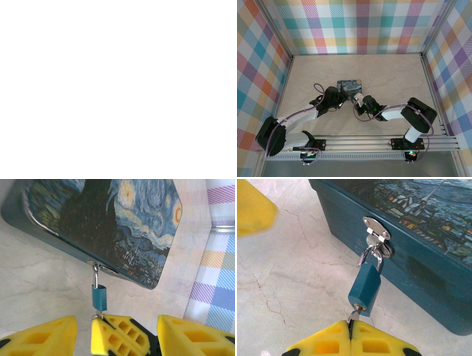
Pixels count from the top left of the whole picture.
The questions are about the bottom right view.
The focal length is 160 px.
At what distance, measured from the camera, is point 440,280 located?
0.094 m

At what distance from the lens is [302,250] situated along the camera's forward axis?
0.184m

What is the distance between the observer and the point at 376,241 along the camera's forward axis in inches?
4.44

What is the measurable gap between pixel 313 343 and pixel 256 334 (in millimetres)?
106

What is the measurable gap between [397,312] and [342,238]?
0.089 m

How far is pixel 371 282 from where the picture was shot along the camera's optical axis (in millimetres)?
97

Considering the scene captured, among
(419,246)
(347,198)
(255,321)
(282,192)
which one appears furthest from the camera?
(282,192)

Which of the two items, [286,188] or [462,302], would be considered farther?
[286,188]

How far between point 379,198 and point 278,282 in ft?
0.420

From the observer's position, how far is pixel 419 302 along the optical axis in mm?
134

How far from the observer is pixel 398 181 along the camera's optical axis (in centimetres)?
10.6

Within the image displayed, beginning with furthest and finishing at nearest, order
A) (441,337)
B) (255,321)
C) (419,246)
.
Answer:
(255,321) → (441,337) → (419,246)

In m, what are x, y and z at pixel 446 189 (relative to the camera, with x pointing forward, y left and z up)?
(0.097, -0.053, 0.045)

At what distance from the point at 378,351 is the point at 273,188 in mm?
280

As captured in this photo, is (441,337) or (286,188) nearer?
(441,337)

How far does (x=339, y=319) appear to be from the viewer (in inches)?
5.55

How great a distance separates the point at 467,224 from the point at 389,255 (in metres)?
0.048

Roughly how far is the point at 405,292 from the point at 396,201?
0.079m

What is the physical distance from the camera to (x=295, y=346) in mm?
65

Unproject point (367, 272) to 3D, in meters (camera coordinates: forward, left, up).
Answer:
(0.097, -0.008, -0.003)

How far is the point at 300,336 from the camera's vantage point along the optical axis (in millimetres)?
137

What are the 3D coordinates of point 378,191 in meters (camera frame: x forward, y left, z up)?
(0.103, -0.015, 0.047)

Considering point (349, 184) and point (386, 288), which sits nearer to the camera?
point (349, 184)
